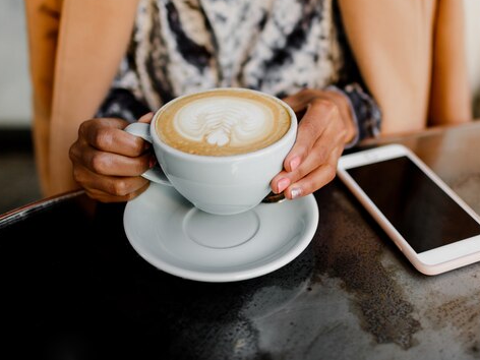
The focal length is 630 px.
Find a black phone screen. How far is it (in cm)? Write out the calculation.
Pixel: (415, 203)
Opposite edges: (358, 166), (466, 238)
Size in the image = sqrt((466 - 358)^2 + (238 - 166)^2) = 130 px
Real size: about 11.1 cm
Depth = focal length * real size / size in the image = 630 * 11.1 / 130 = 53.8 cm
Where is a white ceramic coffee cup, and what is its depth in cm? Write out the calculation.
Pixel: (218, 172)
Opposite edges: (148, 170), (279, 170)
Size in the image = 279 - 148 = 131 px
Real size: about 9.3 cm
Depth = focal length * real size / size in the image = 630 * 9.3 / 131 = 44.7 cm
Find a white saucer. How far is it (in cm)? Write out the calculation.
Pixel: (218, 236)
Opposite edges: (126, 232), (311, 238)
Size in the image = sqrt((311 - 126)^2 + (238 - 232)^2) = 185 px
Real size: about 14.1 cm
Depth = focal length * real size / size in the image = 630 * 14.1 / 185 = 48.0 cm
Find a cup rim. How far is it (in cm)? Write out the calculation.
Pixel: (233, 156)
Opposite edges: (151, 134), (297, 124)
Size in the image = sqrt((297 - 151)^2 + (134 - 124)^2) = 146 px
Real size: about 10.8 cm
Depth = focal length * real size / size in the image = 630 * 10.8 / 146 = 46.6 cm
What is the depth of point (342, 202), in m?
0.54
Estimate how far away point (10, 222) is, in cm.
49.2
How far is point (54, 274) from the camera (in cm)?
46.0
